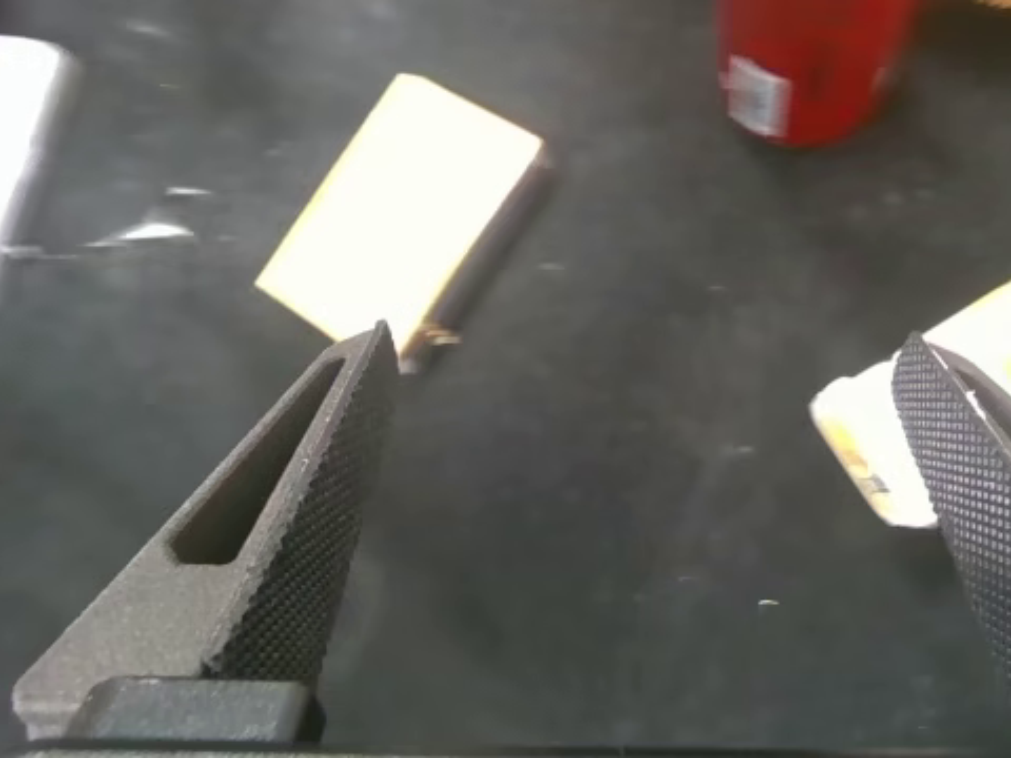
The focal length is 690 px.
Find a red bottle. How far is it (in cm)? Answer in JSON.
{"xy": [811, 51], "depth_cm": 19.0}
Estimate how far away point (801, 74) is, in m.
0.20
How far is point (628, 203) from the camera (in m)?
0.25
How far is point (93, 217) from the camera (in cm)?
29.8
